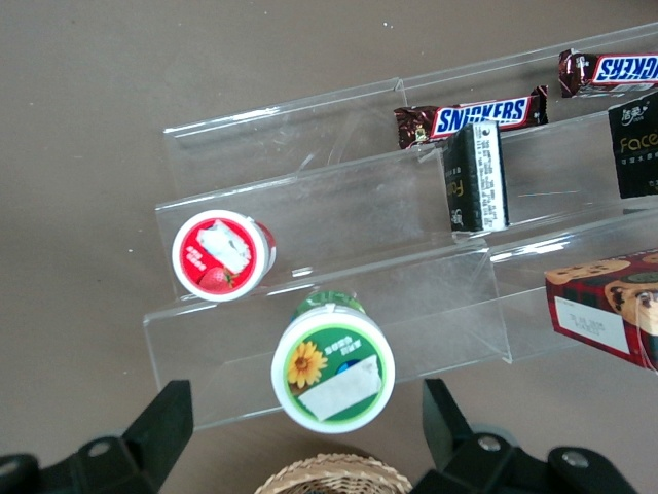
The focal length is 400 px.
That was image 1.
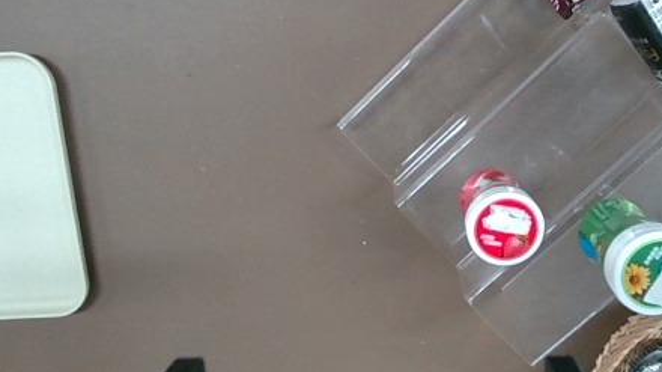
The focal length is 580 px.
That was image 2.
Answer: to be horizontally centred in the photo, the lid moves left.
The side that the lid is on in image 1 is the left.
